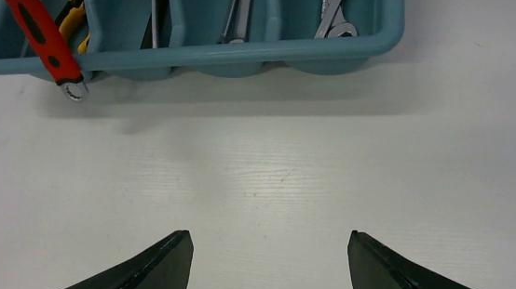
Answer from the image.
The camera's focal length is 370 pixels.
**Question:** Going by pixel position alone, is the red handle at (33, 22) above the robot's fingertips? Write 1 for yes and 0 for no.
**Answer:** 1.

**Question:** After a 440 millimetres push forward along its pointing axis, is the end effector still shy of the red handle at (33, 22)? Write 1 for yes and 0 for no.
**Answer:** 0

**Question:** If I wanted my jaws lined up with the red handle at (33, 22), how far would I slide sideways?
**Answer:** Close to 0.239 metres to the left.

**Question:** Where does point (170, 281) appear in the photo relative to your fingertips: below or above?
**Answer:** In the photo, point (170, 281) is below the fingertips.

